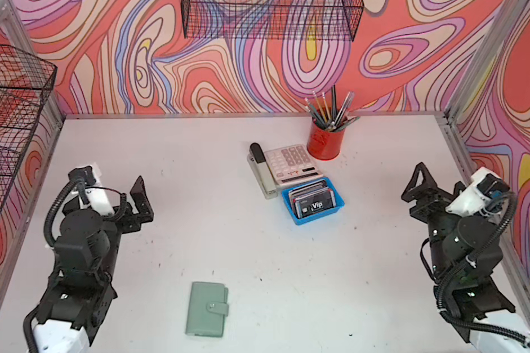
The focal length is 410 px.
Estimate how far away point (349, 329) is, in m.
0.842
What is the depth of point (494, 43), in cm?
108.0
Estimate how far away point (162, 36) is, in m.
1.080
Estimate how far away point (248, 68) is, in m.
1.167
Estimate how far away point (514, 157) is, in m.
1.015
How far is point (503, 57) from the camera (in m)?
1.066
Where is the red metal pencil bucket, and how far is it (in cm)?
(323, 143), 107.7 cm
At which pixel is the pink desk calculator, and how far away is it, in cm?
(295, 164), 110.1 cm
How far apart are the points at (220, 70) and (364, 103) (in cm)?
45.6
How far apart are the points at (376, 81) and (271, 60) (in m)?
0.319
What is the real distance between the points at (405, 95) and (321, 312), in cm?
73.0
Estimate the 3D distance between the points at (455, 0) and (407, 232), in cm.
58.3
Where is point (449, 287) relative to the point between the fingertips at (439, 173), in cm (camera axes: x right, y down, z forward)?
-6.5, 16.1, -16.5
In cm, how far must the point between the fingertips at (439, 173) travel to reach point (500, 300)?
25.1
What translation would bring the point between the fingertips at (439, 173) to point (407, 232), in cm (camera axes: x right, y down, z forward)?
2.8, 15.2, 21.8
